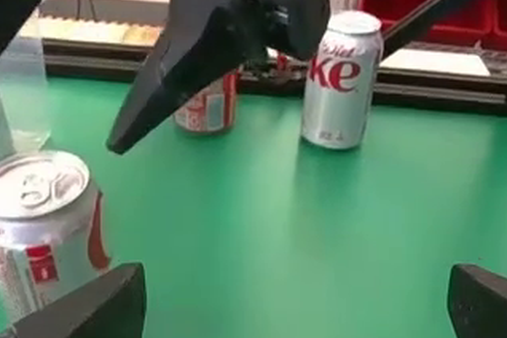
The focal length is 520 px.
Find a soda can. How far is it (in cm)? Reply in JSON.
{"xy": [37, 224], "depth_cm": 24.1}
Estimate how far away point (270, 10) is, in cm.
19.9
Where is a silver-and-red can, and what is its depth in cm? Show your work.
Location: (346, 62)
Edge pixels: (327, 148), (355, 12)
Size in the image = sqrt((355 - 327)^2 + (148 - 12)^2) = 139 px
Actual size: about 12.8 cm
Distance = focal length * actual size / size in the image = 520 * 12.8 / 139 = 47.9 cm
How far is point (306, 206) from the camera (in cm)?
44.5
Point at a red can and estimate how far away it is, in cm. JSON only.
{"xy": [204, 117], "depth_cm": 50.3}
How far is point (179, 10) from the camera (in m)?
0.199
